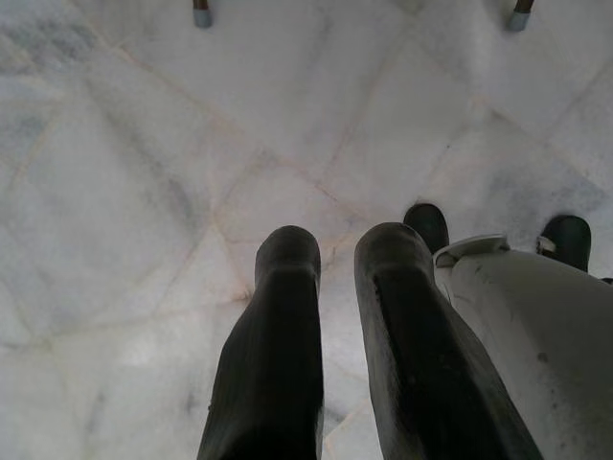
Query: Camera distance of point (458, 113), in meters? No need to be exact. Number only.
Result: 0.56
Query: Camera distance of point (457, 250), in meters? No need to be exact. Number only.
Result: 0.34
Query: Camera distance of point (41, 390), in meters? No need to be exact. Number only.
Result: 0.65
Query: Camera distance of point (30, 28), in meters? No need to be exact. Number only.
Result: 0.59
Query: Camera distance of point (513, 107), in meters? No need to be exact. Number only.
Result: 0.55
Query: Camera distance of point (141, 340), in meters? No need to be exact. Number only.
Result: 0.63
